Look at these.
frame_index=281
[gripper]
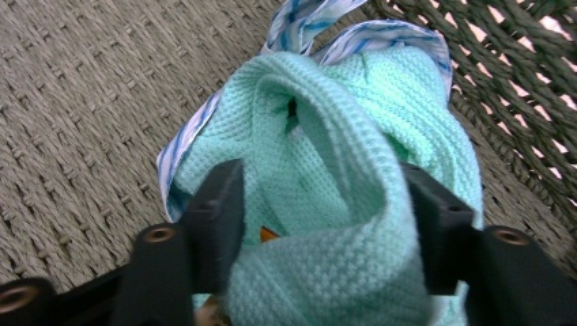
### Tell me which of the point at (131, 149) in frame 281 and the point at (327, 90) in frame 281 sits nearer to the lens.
the point at (327, 90) in frame 281

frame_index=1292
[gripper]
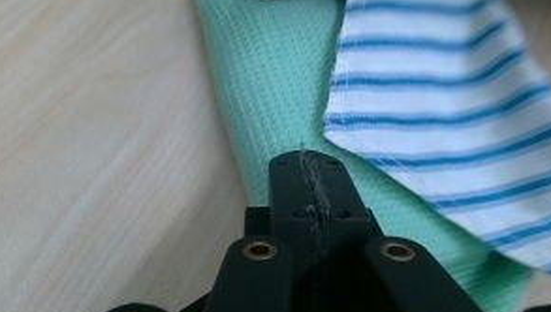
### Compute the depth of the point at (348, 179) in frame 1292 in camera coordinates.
89 mm

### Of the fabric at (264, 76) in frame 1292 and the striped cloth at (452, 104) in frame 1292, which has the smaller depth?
the fabric

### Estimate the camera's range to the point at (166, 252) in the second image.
130 mm

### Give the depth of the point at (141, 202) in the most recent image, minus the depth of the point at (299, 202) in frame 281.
35 mm

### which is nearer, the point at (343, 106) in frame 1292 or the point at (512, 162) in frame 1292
the point at (343, 106) in frame 1292

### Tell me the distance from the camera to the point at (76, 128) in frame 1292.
141 mm

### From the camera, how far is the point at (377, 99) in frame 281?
104 mm

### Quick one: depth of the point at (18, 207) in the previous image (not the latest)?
137 mm

